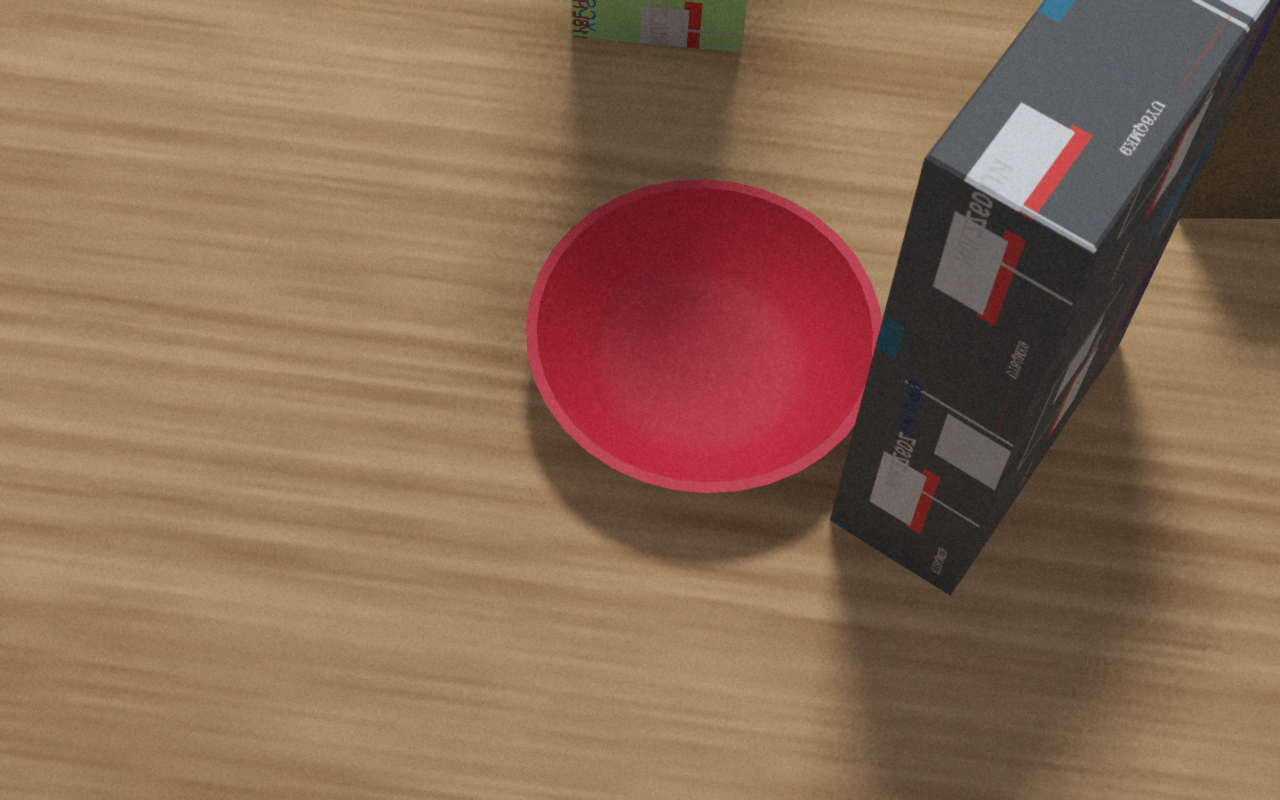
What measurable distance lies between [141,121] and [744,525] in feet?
0.722

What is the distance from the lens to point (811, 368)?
1.947 ft

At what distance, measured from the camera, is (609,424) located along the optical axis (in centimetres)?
58.1

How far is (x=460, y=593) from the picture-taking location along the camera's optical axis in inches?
22.29

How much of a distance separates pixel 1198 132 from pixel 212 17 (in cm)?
32.1

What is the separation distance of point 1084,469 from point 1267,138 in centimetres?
10.6

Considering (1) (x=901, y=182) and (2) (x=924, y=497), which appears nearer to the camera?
(2) (x=924, y=497)

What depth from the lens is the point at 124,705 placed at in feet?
1.802

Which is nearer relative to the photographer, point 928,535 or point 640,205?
point 928,535

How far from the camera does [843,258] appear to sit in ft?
1.935

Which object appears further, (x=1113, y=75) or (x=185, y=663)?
(x=185, y=663)

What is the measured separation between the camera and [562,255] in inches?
23.14

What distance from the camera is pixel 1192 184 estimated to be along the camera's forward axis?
0.524 meters

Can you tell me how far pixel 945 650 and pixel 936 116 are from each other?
17.2cm

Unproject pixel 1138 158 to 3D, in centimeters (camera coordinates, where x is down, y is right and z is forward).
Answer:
(-4.8, 9.9, 42.1)

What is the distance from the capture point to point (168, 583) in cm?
56.5

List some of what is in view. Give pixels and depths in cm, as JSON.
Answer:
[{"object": "box", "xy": [1032, 260], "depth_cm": 42.5}]

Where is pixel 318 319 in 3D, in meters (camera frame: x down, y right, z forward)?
(-0.023, -0.092, 0.603)
